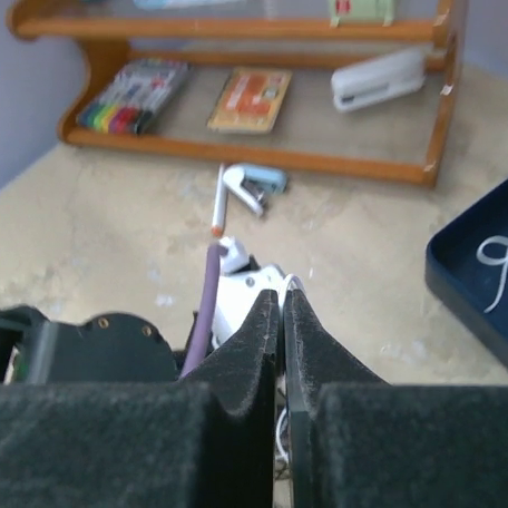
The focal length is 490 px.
Question: If the stapler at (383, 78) were nudged toward the picture's centre line, which way would it travel, right or left?
Answer: Left

Question: For someone behind the camera facing the same way, is the stapler on their left-hand side?
Answer: No

